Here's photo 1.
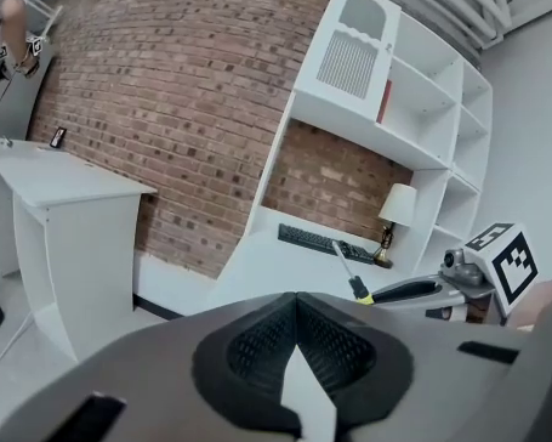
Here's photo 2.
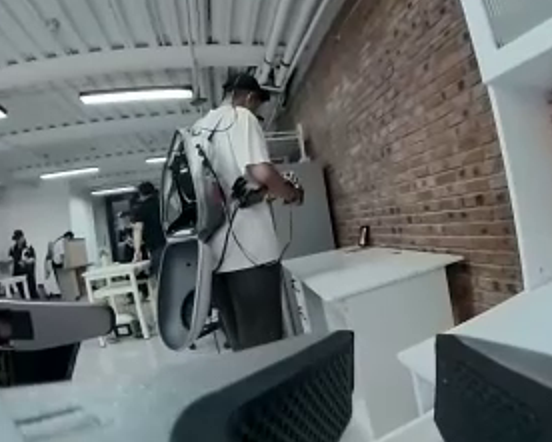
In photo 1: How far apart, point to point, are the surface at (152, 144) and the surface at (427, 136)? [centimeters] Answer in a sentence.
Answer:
The direct distance between the surface at (152, 144) and the surface at (427, 136) works out to 141.3 cm.
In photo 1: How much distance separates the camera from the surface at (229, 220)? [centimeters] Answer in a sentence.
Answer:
Relative to the camera, the surface at (229, 220) sits at a depth of 91.4 cm.
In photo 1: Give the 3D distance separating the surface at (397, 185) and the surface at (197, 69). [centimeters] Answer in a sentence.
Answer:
The direct distance between the surface at (397, 185) and the surface at (197, 69) works out to 114.9 cm.
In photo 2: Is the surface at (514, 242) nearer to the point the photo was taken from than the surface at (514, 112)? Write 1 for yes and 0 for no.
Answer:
0
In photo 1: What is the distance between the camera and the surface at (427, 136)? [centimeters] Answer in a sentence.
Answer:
By my estimate, the surface at (427, 136) is 68.0 cm from the camera.
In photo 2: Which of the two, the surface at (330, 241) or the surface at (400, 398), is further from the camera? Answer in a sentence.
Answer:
Depth comparison of the surface at (330, 241) and the surface at (400, 398): the farther is the surface at (330, 241).
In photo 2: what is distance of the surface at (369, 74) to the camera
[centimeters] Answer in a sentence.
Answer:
The z-distance from the camera to the surface at (369, 74) is 166.0 cm.
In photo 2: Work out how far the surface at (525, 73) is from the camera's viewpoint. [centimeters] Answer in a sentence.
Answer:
Seen from the camera, the surface at (525, 73) lies at a depth of 46.0 cm.
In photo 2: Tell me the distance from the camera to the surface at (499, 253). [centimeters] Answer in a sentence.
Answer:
The surface at (499, 253) has a depth from the camera of 90.9 cm.
